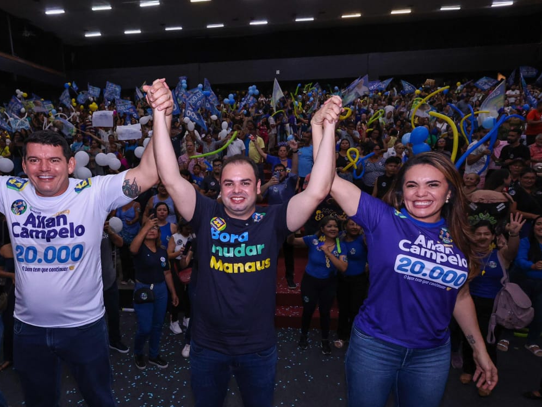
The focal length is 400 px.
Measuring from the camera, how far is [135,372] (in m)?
3.77

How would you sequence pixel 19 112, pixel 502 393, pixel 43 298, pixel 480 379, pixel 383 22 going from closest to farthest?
1. pixel 43 298
2. pixel 480 379
3. pixel 502 393
4. pixel 19 112
5. pixel 383 22

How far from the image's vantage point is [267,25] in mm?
20546

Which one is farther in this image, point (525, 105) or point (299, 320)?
point (525, 105)

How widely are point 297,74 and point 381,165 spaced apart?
16.8 metres

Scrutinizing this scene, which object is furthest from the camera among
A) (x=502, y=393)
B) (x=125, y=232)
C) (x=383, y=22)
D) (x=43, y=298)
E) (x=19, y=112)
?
(x=383, y=22)

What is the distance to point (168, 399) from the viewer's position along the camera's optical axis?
3.34m

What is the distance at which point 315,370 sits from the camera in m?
4.03

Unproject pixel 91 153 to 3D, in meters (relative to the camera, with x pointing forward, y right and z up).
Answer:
(8.31, -3.95, 1.11)

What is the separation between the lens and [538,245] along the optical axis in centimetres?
445

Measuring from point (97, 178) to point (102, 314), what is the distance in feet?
2.44

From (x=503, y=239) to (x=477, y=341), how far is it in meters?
2.62

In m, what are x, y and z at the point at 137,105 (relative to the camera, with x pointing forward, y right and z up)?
(13.45, -4.64, 3.37)

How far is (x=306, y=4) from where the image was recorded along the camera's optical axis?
17.2 meters

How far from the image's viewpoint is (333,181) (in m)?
1.97

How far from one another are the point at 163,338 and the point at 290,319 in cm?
158

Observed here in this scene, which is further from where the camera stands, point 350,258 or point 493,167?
point 493,167

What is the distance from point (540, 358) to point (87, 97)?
13.9 meters

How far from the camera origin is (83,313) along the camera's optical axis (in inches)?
74.0

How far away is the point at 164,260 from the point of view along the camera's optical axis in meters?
3.86

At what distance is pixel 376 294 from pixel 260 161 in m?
6.99

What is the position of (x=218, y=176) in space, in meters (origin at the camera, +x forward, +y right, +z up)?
(6.49, -0.88, 0.44)

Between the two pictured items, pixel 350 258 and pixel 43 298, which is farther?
pixel 350 258
